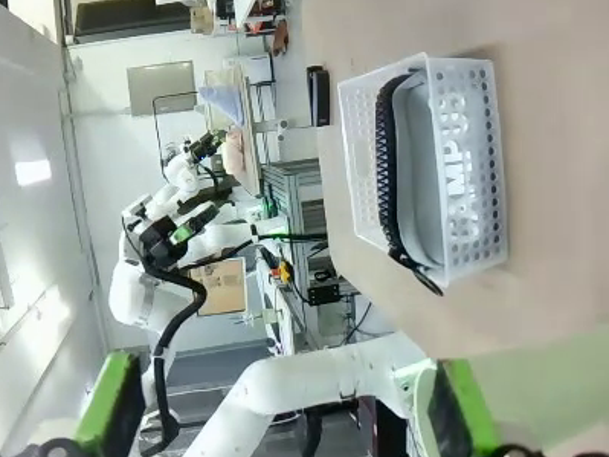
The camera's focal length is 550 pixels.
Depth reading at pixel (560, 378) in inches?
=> It's 12.5 inches away.
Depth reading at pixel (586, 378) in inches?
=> It's 12.6 inches away.
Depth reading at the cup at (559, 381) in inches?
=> It's 12.5 inches away.
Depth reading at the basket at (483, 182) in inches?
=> It's 19.9 inches away.
